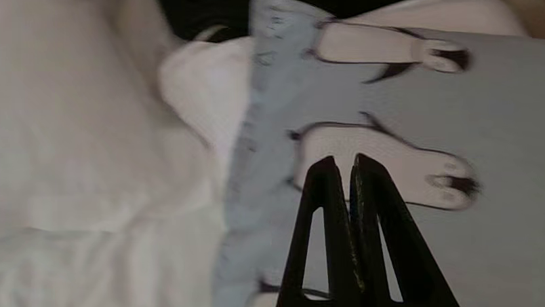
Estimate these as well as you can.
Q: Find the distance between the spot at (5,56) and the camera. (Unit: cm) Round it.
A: It's about 48 cm away.
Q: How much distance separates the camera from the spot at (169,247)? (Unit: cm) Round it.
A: Estimated at 52 cm.
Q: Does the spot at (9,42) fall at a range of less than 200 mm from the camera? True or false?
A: false
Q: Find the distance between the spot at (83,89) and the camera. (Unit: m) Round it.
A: I'd estimate 0.52 m.
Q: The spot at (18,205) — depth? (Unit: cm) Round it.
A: It's about 49 cm away.
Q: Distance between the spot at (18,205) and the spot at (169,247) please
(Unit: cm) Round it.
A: I get 16 cm.
